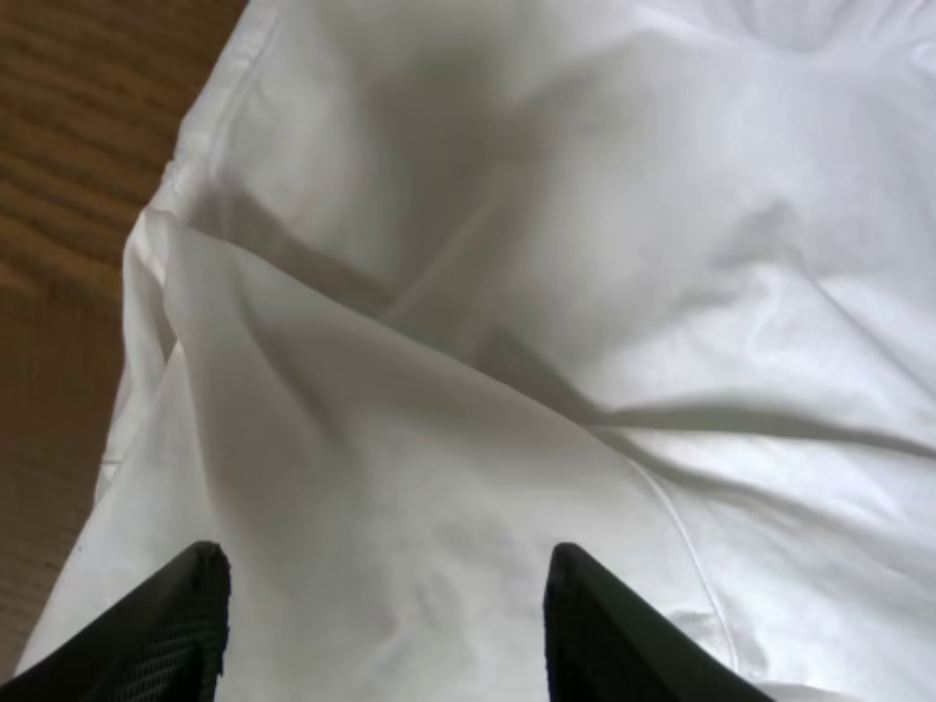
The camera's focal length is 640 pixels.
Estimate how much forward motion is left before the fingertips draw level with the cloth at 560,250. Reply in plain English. Ignoring sideways offset, the cloth at 560,250 is ahead of the fingertips along the approach axis by 13.5 cm.
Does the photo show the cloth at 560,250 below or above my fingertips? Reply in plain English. In the photo, the cloth at 560,250 is above the fingertips.
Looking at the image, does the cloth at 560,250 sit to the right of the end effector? Yes
